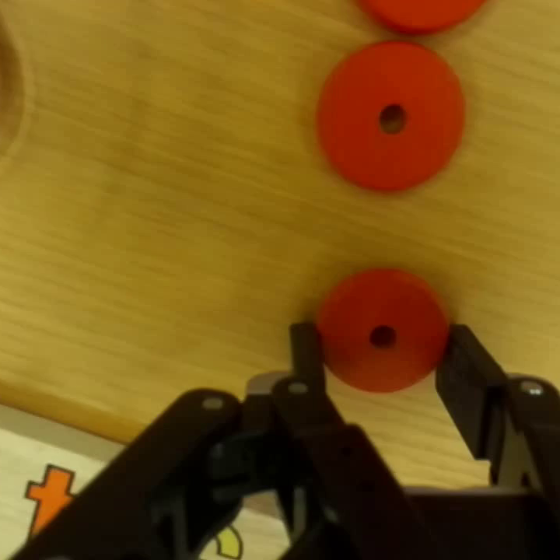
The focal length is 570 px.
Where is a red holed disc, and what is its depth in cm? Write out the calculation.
Location: (380, 316)
Endpoints: (370, 270), (398, 389)
Size in pixels = √((398 − 370)² + (389 − 270)²) = 122 px
True size ≈ 3.7 cm
Distance = focal length × true size / size in pixels = 570 × 3.7 / 122 = 17.3 cm
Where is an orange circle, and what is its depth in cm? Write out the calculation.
Location: (390, 88)
Endpoints: (391, 42), (391, 190)
Size in pixels = 190 − 42 = 148 px
True size ≈ 3.6 cm
Distance = focal length × true size / size in pixels = 570 × 3.6 / 148 = 13.9 cm
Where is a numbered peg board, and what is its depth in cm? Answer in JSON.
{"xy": [21, 461], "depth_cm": 18.3}
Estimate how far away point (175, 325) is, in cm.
17.5
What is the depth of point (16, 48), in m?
0.148
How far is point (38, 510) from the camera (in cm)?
18.9
